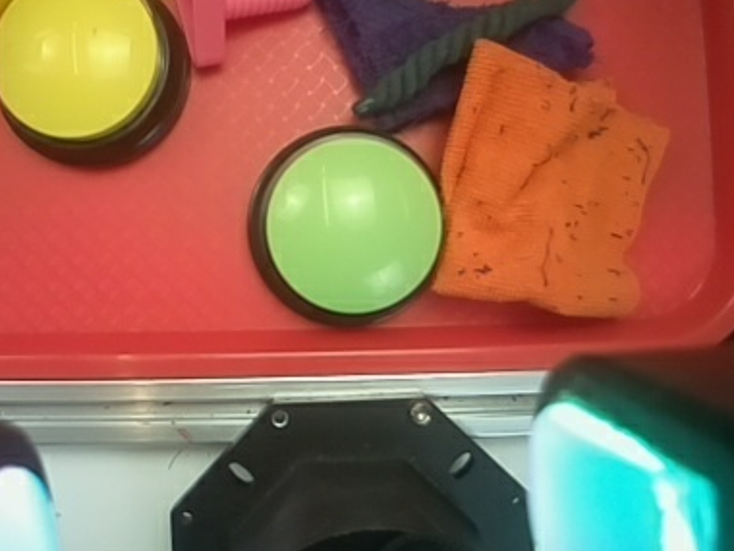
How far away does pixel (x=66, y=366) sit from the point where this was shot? Approximately 266 mm.
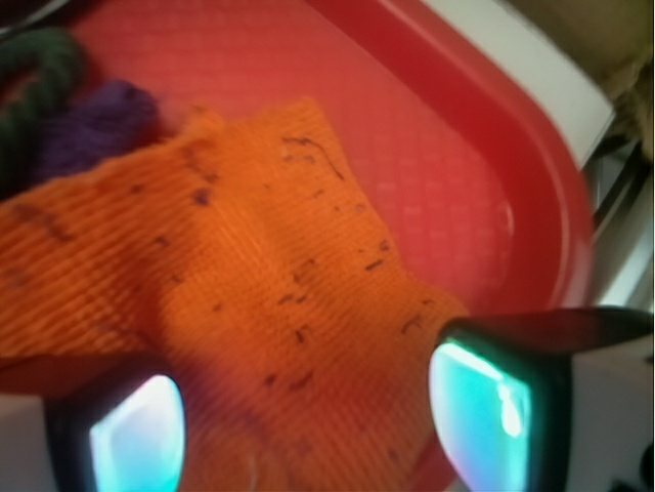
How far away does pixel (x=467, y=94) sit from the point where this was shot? Approximately 103 mm.
